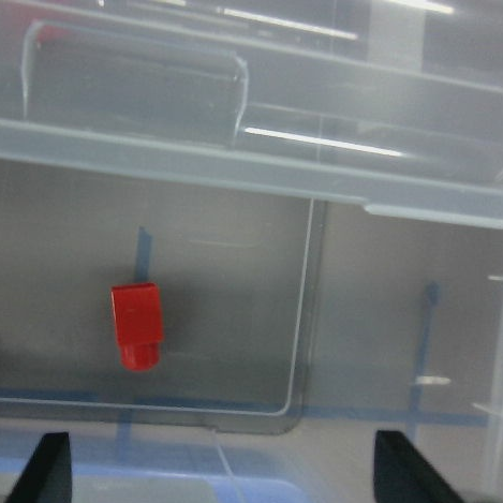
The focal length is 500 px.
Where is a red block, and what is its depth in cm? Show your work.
Pixel: (136, 308)
Edges: (134, 284), (143, 370)
Size in pixels = √((143 - 134)² + (370 - 284)²) = 86 px
Real size ≈ 5.9 cm
Distance from the camera = focal length × real size / size in pixels = 500 × 5.9 / 86 = 34.3 cm
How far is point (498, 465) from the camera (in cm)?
22.6
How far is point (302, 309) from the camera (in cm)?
38.6
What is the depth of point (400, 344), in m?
0.403
